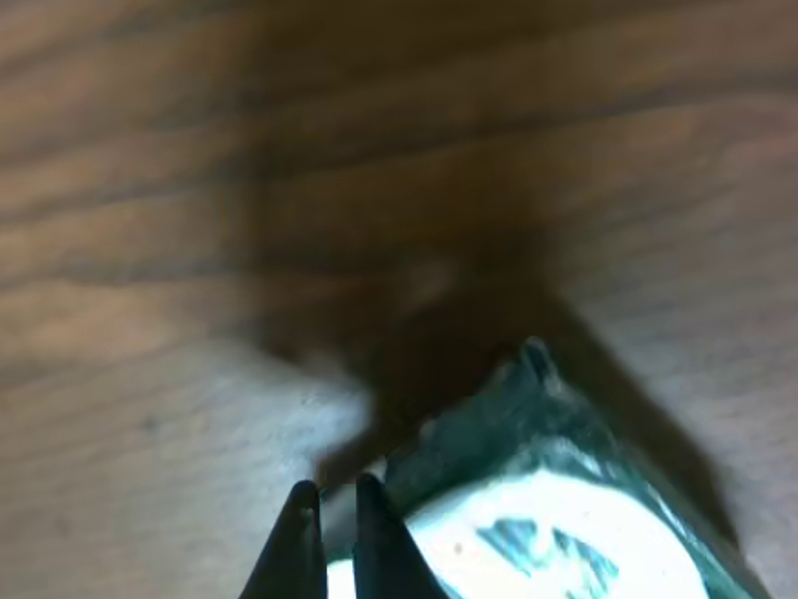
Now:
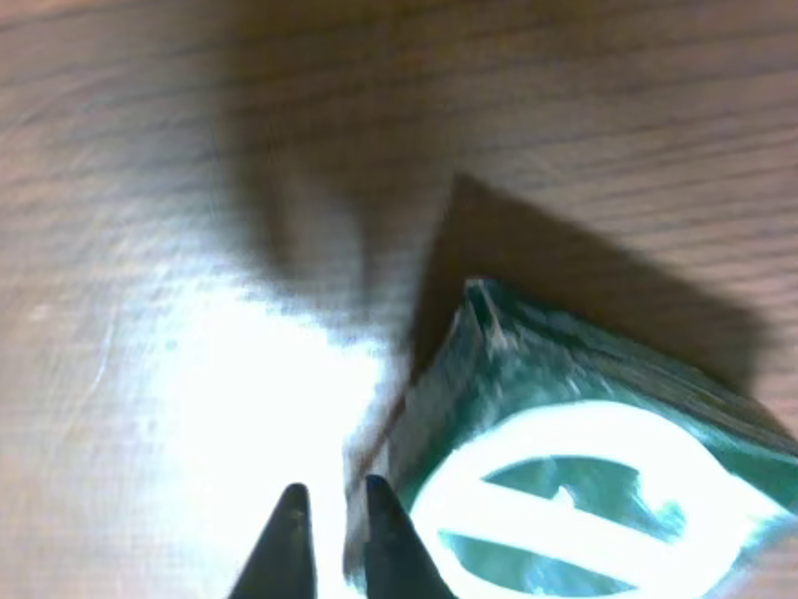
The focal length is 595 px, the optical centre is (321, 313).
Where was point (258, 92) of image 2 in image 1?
[378, 367]
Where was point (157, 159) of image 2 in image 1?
[300, 429]
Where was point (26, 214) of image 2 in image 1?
[195, 482]
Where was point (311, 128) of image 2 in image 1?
[427, 390]
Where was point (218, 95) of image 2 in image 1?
[345, 374]
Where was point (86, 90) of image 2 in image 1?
[238, 383]
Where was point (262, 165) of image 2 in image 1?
[388, 424]
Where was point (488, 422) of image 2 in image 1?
moved
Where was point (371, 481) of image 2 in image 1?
on the gripper
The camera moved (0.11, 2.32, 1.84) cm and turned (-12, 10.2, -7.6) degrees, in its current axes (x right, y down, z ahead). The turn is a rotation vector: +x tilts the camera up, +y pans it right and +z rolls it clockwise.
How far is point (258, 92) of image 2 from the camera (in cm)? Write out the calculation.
In image 1: (378, 367)
Lens distortion: small
Without the rotation = (378, 367) rotated by (12, -10.2, 7.6) degrees = (272, 242)
Parallax in y = 242 - 92 = 150 px
Pixels from centre = 242 - 313 = -71 px
Depth = (focal length × move down - pixels from centre × move ahead) / parallax = (595 × 2.32 - (-71) × 1.84) / 150 = (1380.4 - (-130.64)) / 150 = 1511.04 / 150 = 10.1 cm
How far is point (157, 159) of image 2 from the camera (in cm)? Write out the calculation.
In image 1: (300, 429)
Lens distortion: small
Without the rotation = (300, 429) rotated by (12, -10.2, 7.6) degrees = (186, 293)
Parallax in y = 293 - 159 = 134 px
Pixels from centre = 293 - 313 = -20 px
Depth = (focal length × move down - pixels from centre × move ahead) / parallax = (595 × 2.32 - (-20) × 1.84) / 134 = (1380.4 - (-36.8)) / 134 = 1417.2 / 134 = 10.6 cm
